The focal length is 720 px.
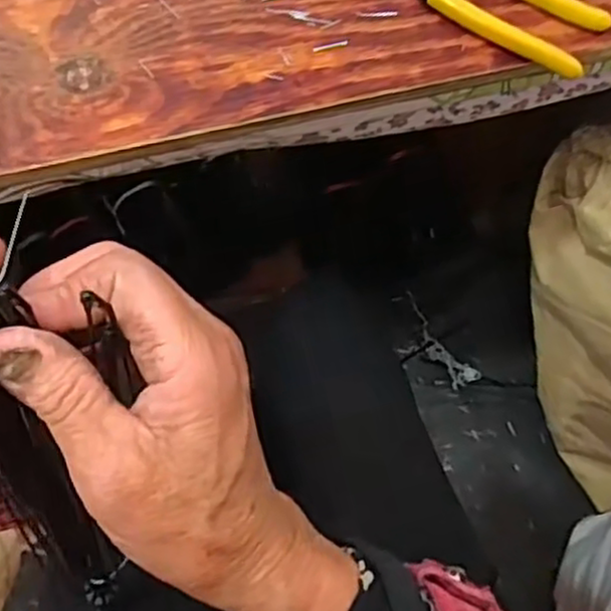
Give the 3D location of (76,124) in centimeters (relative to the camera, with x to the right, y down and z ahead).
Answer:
(-13.4, -10.7, 41.3)

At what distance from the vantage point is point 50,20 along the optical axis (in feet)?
1.448

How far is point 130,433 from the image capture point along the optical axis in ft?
0.764

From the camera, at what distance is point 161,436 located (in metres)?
0.236

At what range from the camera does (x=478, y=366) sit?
1.185 m

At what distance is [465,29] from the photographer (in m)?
0.454

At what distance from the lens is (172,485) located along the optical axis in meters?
0.232

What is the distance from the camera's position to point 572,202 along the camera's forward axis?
0.714 meters

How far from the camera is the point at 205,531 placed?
0.780ft

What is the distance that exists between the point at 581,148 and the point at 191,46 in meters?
0.430

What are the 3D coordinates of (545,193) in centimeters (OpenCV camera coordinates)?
(25.4, -12.0, 76.1)

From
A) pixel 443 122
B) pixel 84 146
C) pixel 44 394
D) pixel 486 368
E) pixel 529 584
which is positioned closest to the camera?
pixel 44 394

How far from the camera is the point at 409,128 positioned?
0.582 m

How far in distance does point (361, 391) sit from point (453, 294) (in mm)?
575

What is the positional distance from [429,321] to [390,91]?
2.610 feet

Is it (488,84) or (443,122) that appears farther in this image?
(443,122)

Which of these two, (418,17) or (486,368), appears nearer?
(418,17)

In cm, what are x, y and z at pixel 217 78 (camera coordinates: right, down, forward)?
(-5.4, -14.0, 43.2)

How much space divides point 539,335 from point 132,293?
795 millimetres

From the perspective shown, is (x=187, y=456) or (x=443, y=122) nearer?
(x=187, y=456)

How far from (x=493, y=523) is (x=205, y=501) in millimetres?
968

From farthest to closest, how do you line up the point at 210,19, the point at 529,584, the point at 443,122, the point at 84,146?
the point at 529,584
the point at 443,122
the point at 210,19
the point at 84,146

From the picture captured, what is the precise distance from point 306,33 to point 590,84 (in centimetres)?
24.6
